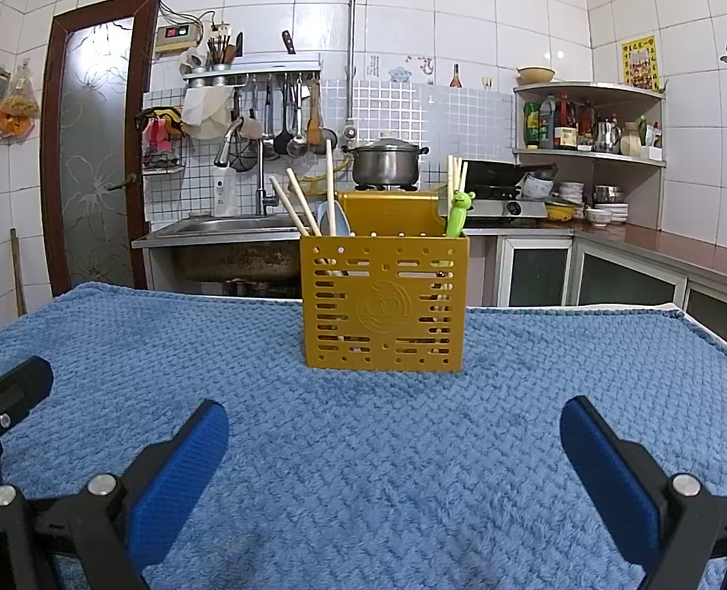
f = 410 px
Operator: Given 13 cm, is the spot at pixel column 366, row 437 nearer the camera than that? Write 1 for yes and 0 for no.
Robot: 0
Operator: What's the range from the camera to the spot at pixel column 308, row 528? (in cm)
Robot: roughly 19.7 cm
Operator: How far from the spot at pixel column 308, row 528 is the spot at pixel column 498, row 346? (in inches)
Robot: roughly 11.7 in
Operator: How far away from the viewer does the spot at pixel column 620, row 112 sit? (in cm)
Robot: roughly 149.2 cm
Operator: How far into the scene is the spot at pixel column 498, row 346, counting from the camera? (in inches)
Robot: roughly 16.6 in
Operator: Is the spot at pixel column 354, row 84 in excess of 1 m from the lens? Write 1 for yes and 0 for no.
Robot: 1
